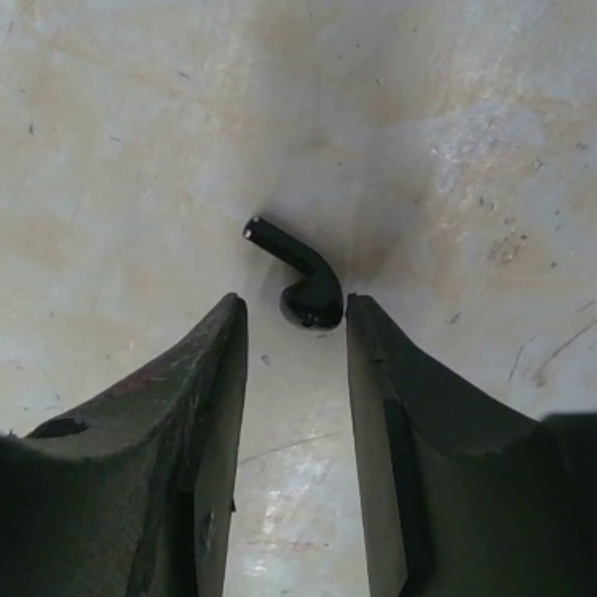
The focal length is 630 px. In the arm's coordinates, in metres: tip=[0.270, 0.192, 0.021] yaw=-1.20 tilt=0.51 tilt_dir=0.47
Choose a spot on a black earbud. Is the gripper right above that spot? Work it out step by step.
Black earbud: at (313, 300)
Spot straight below the gripper: (301, 294)
Gap right in the picture ≈ 0.002 m
Gap up in the picture ≈ -0.002 m
Picture right, in the arm's axes = (cos(yaw), sin(yaw)) = (cos(-1.20), sin(-1.20)) = (0.362, -0.932)
Picture up, in the arm's axes = (-sin(yaw), cos(yaw)) = (0.932, 0.362)
Move = gap right * picture right + gap up * picture up = 0.002 * (0.362, -0.932) + (-0.002) * (0.932, 0.362) = (-0.001, -0.003) m
New position = tip + move = (0.270, 0.192) + (-0.001, -0.003) = (0.269, 0.189) m
Length of the move = sqrt((-0.001)^2 + (-0.003)^2) = 0.003 m
Lined up (within 0.02 m)? 0.003 < 0.02, so yes
